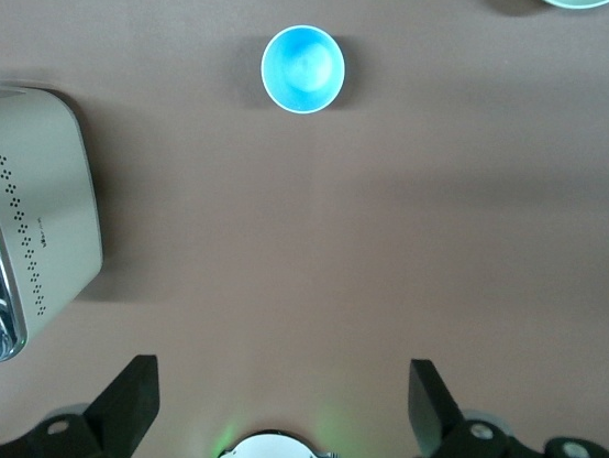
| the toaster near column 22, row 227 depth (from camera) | 401 mm. |
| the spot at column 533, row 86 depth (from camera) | 454 mm. |
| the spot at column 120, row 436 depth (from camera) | 124 mm. |
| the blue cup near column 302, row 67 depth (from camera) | 462 mm. |
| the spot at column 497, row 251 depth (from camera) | 537 mm. |
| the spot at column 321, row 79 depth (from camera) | 465 mm. |
